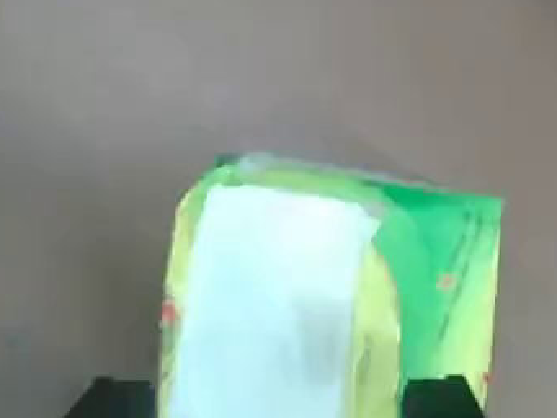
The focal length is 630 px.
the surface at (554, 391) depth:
27.2 cm
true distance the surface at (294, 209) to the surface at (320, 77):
7.6 cm
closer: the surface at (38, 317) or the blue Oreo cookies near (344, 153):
no blue Oreo cookies visible
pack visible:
YES
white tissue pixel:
(271, 355)
